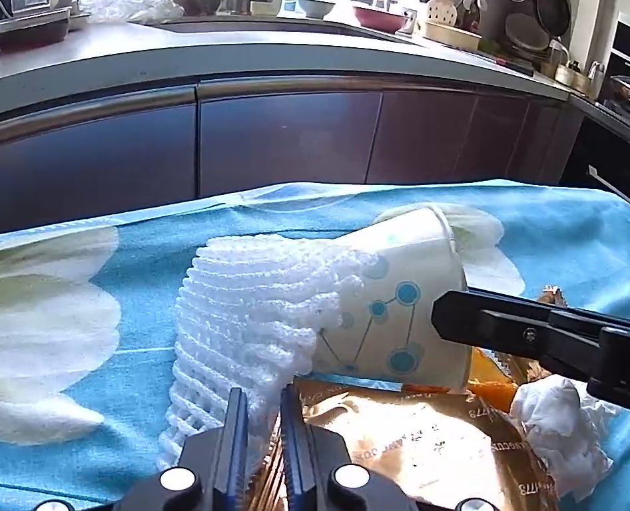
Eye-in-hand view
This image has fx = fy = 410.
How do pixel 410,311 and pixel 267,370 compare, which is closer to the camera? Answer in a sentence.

In the comparison between pixel 410,311 and pixel 267,370, the closer to the camera is pixel 267,370.

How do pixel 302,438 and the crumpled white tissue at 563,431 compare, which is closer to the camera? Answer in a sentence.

In the comparison between pixel 302,438 and the crumpled white tissue at 563,431, the closer to the camera is pixel 302,438.

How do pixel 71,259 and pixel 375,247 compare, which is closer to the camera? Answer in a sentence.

In the comparison between pixel 71,259 and pixel 375,247, the closer to the camera is pixel 375,247.

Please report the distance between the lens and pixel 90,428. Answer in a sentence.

From where the picture was taken, pixel 90,428 is about 13.8 cm away.

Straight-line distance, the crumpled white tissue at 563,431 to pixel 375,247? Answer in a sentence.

The distance from the crumpled white tissue at 563,431 to pixel 375,247 is 10.6 cm.

